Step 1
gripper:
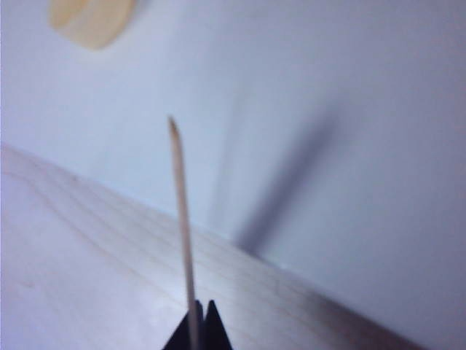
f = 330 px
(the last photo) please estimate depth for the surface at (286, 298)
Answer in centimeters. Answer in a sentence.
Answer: From the lens, the surface at (286, 298) is about 12.8 cm away.
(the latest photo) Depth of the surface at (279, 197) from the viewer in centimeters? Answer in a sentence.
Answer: The estimated depth of the surface at (279, 197) from the camera is 7.5 cm.
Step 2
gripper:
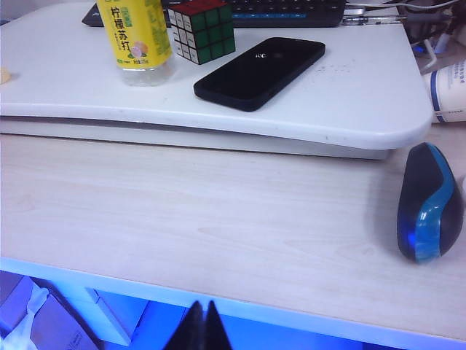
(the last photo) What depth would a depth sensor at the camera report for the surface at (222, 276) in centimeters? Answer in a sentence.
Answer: The surface at (222, 276) has a depth from the camera of 25.3 cm.
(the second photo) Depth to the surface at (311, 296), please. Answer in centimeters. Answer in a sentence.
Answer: From where the picture was taken, the surface at (311, 296) is about 23.3 cm away.
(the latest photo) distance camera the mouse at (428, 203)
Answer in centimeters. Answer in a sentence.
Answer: From the lens, the mouse at (428, 203) is about 22.0 cm away.
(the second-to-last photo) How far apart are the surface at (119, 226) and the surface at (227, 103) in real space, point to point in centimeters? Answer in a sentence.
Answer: The distance separating the surface at (119, 226) and the surface at (227, 103) is roughly 12.9 cm.
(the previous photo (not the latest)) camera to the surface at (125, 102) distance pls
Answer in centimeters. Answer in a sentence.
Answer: Along the camera's viewing axis, the surface at (125, 102) is 11.6 cm out.
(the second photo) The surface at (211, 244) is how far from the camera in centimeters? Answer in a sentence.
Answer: The z-distance from the camera to the surface at (211, 244) is 27.6 cm.
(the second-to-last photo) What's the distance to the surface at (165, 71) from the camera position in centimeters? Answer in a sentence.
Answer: The distance between the lens and the surface at (165, 71) is 10.7 cm.
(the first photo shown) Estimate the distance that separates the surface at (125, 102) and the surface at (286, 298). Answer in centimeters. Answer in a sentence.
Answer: The distance of the surface at (125, 102) from the surface at (286, 298) is about 9.4 cm.
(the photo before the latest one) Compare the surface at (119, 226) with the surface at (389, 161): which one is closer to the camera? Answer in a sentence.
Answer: For the surface at (119, 226) versus the surface at (389, 161), closer to the camera is the surface at (389, 161).
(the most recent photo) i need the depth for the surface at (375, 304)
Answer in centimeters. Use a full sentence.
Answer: The distance from the camera to the surface at (375, 304) comes out to 22.5 cm.
